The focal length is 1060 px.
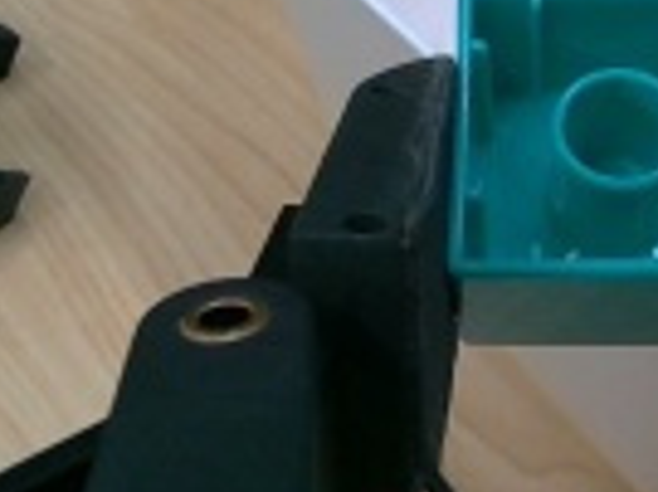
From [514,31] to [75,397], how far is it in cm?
27.2

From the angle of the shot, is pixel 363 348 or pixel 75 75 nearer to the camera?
pixel 363 348

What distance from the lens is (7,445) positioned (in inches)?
13.70

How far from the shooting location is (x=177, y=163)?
0.397 meters

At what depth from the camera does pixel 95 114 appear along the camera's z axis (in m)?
0.423

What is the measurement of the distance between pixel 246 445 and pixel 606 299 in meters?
0.042

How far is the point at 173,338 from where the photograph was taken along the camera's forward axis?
0.235 feet

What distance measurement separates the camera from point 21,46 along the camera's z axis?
0.457m

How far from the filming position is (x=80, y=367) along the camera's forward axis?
0.356 meters

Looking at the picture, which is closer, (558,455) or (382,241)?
(382,241)

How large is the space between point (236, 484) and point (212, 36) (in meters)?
0.386

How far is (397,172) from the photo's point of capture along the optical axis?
8.3 centimetres

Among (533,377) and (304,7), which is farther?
(533,377)

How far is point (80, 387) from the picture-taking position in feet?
1.156

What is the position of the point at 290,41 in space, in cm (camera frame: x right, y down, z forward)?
(-1.4, -8.0, 41.8)

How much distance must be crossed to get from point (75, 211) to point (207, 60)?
0.077 meters

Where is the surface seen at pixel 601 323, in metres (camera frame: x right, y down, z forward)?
(0.025, 0.007, 0.097)

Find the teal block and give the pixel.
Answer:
(626, 163)
